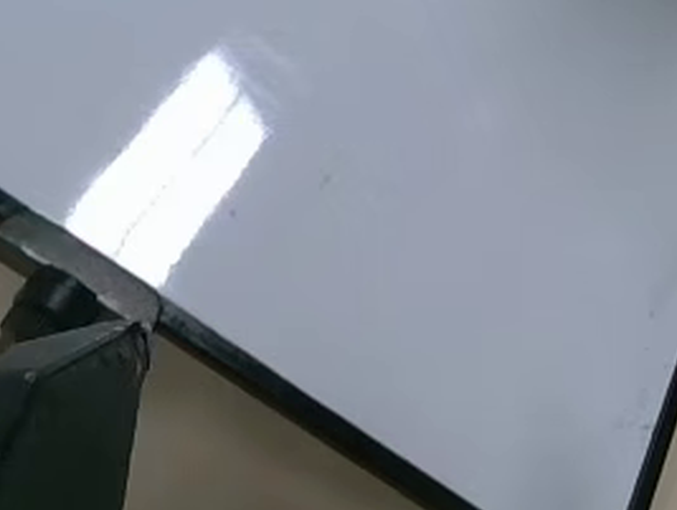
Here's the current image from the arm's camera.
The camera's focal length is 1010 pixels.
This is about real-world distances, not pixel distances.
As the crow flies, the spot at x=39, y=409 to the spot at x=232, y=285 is 11.3 cm.
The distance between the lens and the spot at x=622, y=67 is 25.5 cm.
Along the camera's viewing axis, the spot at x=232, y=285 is 18.7 cm out.
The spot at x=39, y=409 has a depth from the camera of 7.5 cm.
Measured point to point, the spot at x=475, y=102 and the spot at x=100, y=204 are 9.2 cm apart.
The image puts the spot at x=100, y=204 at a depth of 18.3 cm.
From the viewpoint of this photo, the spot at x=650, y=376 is 21.6 cm away.
